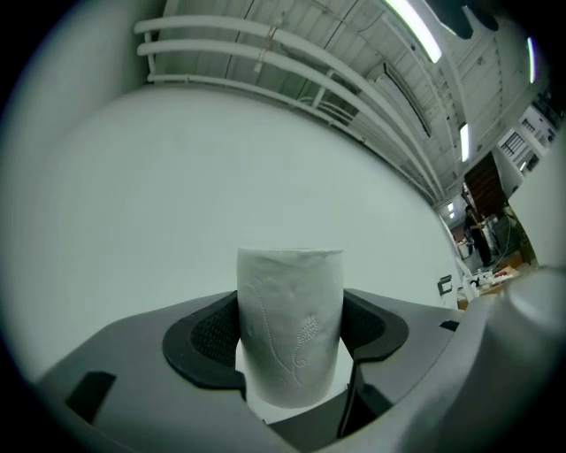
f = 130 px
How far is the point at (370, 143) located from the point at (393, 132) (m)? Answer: 0.298 metres
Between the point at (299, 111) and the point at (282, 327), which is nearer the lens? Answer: the point at (282, 327)
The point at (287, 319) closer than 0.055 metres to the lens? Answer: no
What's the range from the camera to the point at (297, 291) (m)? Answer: 0.080 metres
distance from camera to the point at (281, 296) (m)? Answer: 0.081 metres
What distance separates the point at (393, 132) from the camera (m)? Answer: 0.911 metres
